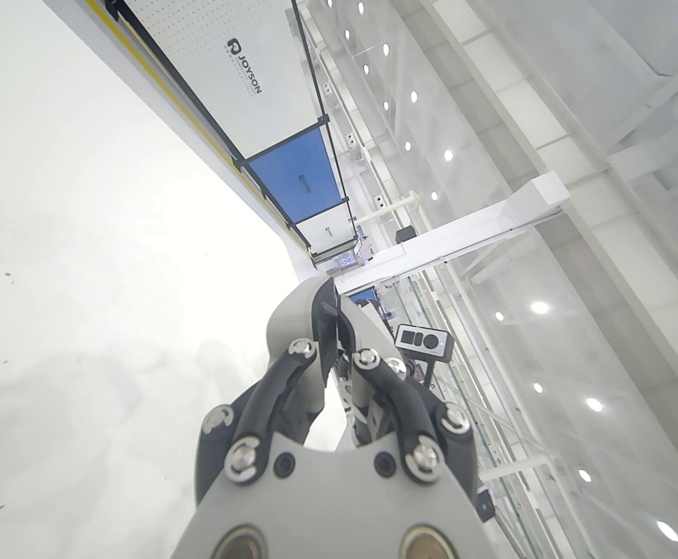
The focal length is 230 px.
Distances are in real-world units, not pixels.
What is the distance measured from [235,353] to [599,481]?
5429 mm

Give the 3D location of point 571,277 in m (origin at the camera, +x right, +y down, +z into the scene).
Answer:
(2.868, -0.106, 2.844)

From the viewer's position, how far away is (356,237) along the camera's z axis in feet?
11.549

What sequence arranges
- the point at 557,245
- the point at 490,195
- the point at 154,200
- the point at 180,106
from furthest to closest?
the point at 490,195 → the point at 557,245 → the point at 180,106 → the point at 154,200

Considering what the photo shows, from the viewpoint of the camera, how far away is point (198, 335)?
25.3cm

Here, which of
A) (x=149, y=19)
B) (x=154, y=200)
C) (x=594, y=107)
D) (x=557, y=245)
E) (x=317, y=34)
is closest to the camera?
(x=154, y=200)

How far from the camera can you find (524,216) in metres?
2.688

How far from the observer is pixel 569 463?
11.723ft

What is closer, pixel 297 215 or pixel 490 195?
pixel 297 215

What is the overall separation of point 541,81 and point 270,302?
408.2 cm

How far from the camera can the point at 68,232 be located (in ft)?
0.549

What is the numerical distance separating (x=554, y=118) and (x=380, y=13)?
3.437 m

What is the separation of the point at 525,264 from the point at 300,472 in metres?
4.278

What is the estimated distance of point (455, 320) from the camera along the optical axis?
4.917m

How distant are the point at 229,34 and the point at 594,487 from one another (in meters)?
6.305

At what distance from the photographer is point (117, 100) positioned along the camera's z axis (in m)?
0.262

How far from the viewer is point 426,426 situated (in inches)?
2.58

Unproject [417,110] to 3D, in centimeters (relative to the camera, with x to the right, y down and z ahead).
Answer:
(143.8, -297.1, 401.1)

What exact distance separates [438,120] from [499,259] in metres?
2.371

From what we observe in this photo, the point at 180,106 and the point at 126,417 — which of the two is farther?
the point at 180,106

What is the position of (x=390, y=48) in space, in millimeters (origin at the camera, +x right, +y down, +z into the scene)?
(986, -4069, 4060)

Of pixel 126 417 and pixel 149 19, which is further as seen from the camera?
pixel 149 19

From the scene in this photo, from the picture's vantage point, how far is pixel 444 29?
3.153m
